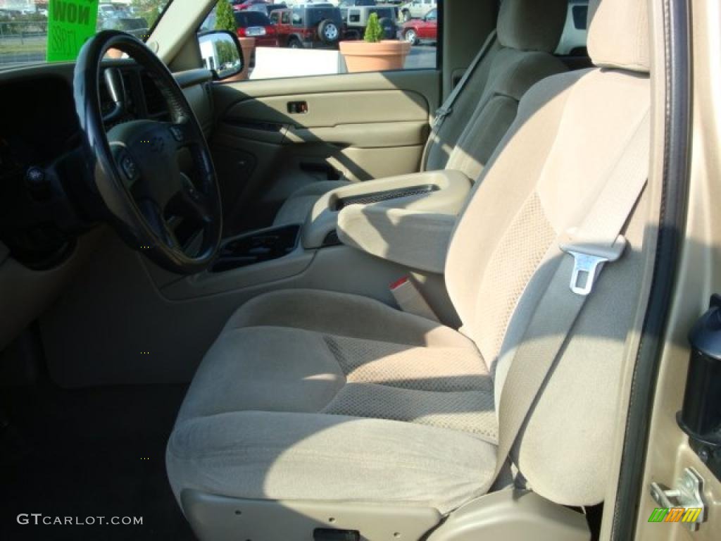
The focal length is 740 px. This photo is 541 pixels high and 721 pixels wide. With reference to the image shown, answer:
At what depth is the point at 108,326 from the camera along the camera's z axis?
1.89 m

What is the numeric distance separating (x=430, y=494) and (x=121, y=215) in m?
0.71

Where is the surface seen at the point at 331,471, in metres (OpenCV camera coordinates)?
(-0.04, 0.30, 1.13)

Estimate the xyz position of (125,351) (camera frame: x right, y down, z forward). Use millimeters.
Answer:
(-604, 207, 1917)

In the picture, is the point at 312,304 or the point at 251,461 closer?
the point at 251,461

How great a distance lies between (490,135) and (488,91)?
0.21 m

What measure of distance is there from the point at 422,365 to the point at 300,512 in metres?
0.47

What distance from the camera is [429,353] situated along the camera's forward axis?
1585 millimetres

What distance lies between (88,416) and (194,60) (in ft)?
4.80

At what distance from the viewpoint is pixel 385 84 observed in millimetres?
3064

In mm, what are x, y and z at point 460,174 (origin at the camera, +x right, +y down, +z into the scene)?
(298, -286, 2213)

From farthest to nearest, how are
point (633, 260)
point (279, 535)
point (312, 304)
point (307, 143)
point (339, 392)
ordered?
point (307, 143), point (312, 304), point (339, 392), point (279, 535), point (633, 260)

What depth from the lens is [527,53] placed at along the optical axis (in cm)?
218

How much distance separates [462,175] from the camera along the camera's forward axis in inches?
87.0

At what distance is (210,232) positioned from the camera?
1.70m

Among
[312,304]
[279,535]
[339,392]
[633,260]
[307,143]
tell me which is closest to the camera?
[633,260]

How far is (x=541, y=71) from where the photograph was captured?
7.05ft

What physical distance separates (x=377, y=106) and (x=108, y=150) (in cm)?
193

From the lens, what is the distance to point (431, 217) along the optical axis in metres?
1.78

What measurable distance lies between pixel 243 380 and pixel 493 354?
18.2 inches

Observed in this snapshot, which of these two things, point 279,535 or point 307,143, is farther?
point 307,143

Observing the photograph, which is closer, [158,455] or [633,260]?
[633,260]

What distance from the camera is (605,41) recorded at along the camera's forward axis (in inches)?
43.9
